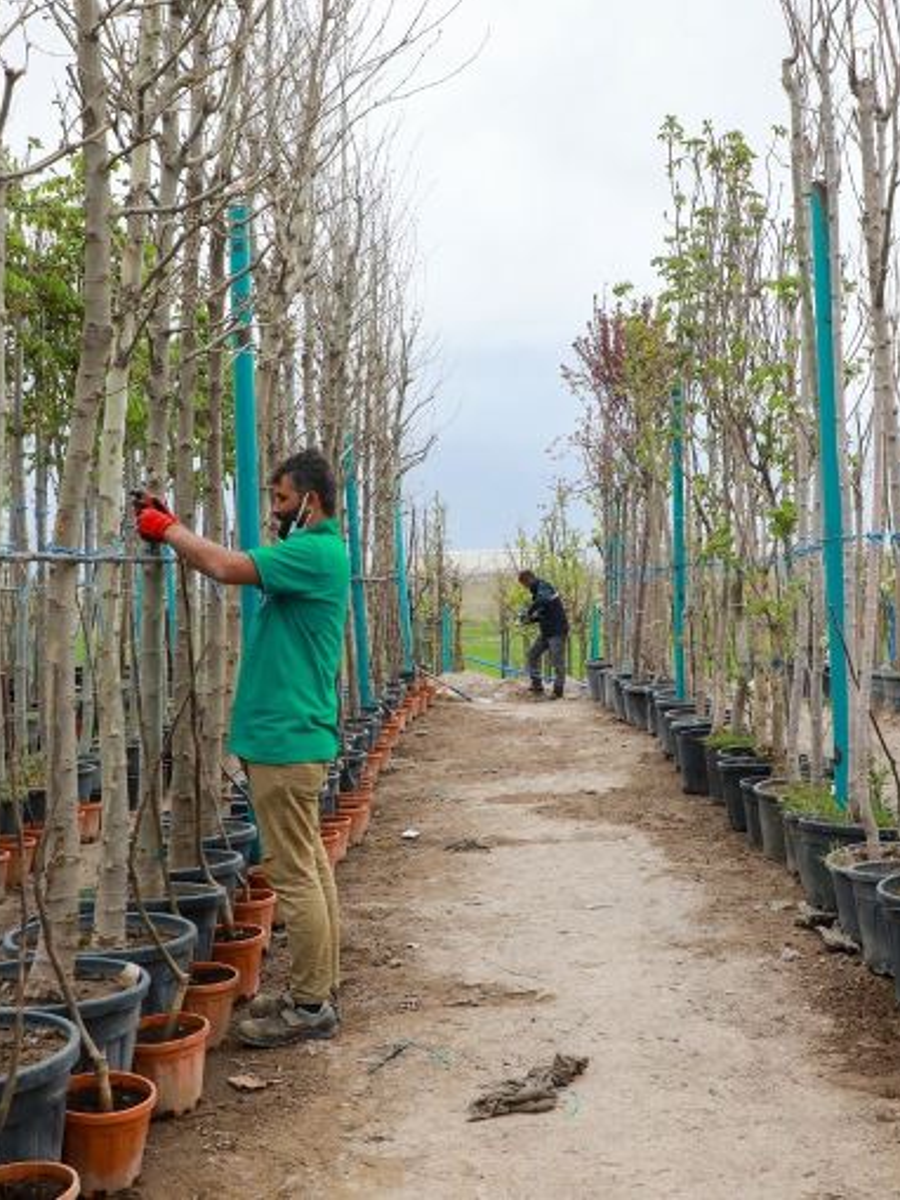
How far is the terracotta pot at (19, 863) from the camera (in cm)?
639.5
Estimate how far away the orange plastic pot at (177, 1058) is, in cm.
379.9
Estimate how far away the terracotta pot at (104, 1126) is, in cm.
320.7
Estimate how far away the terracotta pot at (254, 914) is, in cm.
524.6
